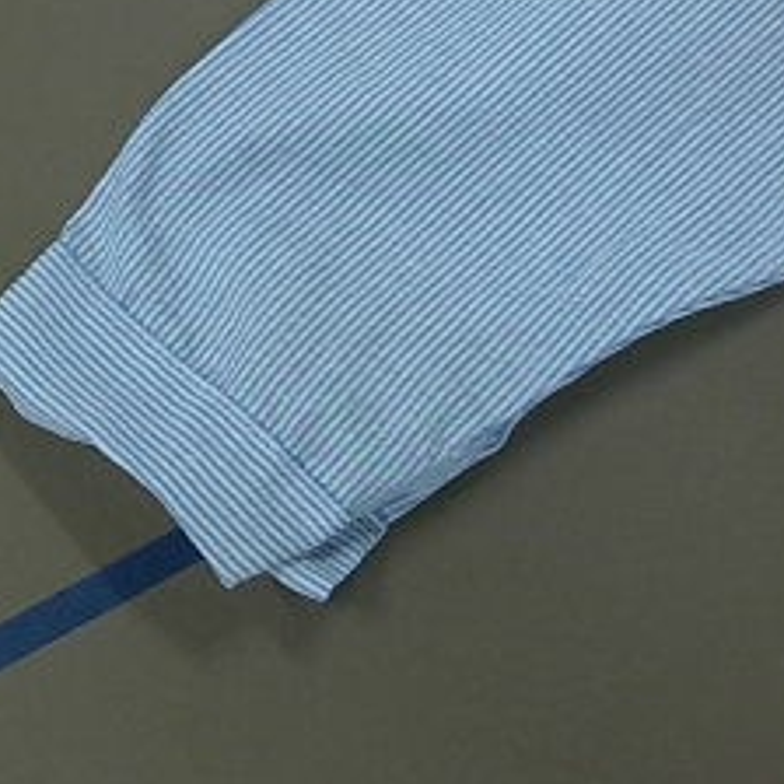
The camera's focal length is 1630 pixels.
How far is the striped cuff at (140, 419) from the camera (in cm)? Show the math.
Real span ≈ 11.1 cm
Opposite edges: (3, 299), (332, 588)
Apparent span = sqrt((332 - 3)^2 + (588 - 299)^2) = 438 px
Depth = focal length * real span / apparent span = 1630 * 11.1 / 438 = 41.3 cm
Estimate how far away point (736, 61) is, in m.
0.453
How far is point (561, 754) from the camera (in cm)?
39.7
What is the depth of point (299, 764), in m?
0.396
